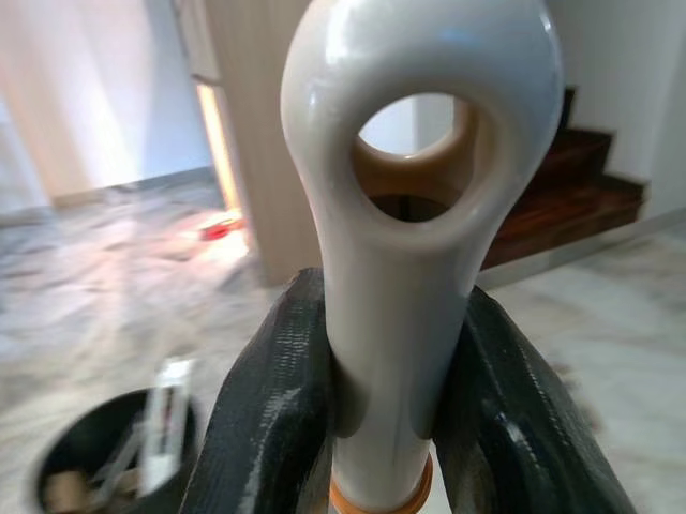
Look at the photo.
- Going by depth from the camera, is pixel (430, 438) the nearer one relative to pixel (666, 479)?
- yes
